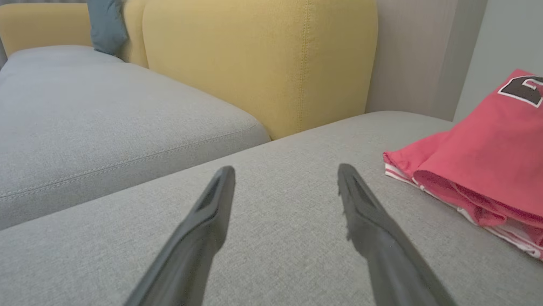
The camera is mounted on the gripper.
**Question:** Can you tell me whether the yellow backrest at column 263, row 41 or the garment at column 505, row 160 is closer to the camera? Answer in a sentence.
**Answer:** The garment is nearer.

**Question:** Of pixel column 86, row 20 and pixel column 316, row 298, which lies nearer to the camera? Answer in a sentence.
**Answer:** Pixel column 316, row 298 is in front.

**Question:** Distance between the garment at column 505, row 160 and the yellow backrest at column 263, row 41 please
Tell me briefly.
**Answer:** Best guess: 546 millimeters.

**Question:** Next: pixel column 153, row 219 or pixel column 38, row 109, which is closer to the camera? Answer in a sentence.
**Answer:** Pixel column 153, row 219 is in front.

